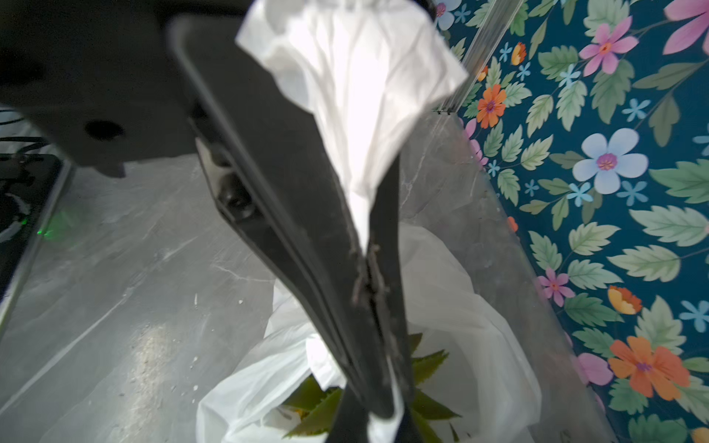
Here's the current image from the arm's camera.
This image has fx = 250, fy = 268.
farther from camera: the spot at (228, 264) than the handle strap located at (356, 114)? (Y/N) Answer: Y
